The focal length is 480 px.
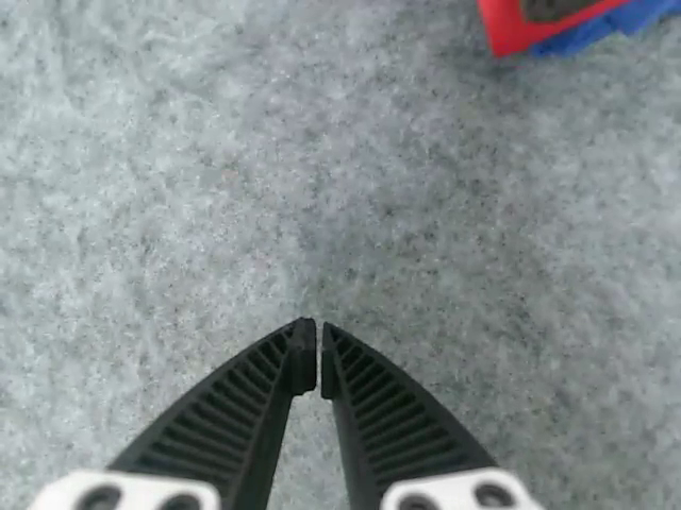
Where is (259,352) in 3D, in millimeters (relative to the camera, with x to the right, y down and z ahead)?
(-17, 23, 110)

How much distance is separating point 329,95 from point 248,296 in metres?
0.061

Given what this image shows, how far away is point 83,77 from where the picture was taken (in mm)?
153

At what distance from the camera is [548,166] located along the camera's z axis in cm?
11.8

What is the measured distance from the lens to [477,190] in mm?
123

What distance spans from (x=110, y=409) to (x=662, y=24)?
7.09 inches

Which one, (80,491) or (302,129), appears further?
(302,129)

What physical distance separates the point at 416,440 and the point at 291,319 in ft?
0.192

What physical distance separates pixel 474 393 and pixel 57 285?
5.08 inches

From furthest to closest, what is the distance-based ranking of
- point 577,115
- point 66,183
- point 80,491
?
point 66,183
point 577,115
point 80,491

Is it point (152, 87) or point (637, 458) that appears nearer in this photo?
point (637, 458)

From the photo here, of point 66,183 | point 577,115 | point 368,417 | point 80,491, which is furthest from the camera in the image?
point 66,183

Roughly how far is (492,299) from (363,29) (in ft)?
0.261

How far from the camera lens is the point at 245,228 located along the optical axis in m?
0.139

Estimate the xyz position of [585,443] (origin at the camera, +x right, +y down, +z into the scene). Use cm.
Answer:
(5.9, 4.6, 11.5)

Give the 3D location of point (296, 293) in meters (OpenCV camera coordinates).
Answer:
(-0.011, 0.012, 0.134)

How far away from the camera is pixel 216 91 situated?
14.2cm

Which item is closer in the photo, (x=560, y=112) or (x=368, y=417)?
(x=368, y=417)

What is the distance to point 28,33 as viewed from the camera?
0.159 metres

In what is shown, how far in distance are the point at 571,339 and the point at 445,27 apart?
8.5 cm

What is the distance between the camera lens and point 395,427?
8.8cm

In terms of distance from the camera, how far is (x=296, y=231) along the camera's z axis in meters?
0.135

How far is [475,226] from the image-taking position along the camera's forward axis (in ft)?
0.402
